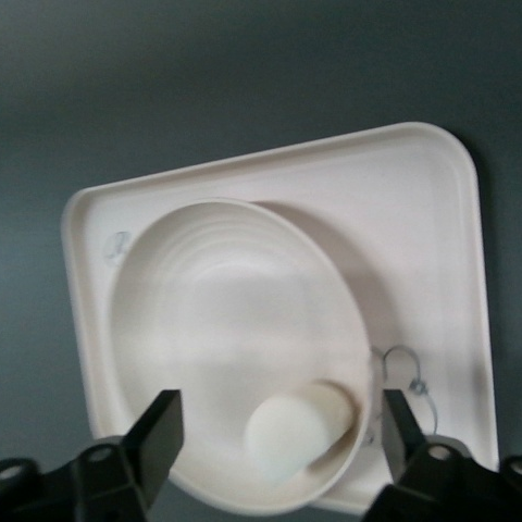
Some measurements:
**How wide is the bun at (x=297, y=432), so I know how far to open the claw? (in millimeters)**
It measures about 44 millimeters.

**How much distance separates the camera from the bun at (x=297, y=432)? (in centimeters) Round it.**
About 24 centimeters.

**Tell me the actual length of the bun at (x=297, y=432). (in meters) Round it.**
I'd say 0.06 meters.

